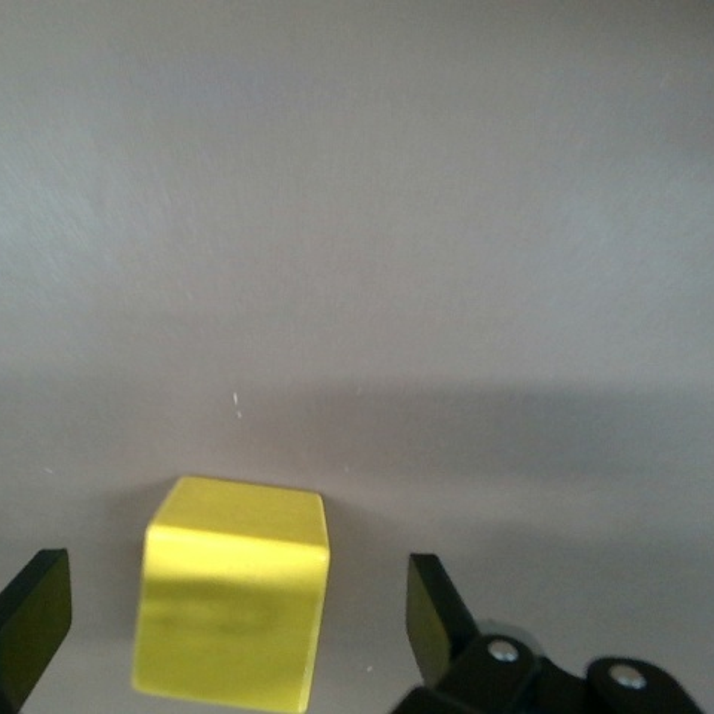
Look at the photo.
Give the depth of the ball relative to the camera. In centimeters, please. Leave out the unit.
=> ball not visible
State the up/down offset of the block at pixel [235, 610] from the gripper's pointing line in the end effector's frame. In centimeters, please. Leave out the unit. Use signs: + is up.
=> -0.6
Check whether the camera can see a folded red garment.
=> no
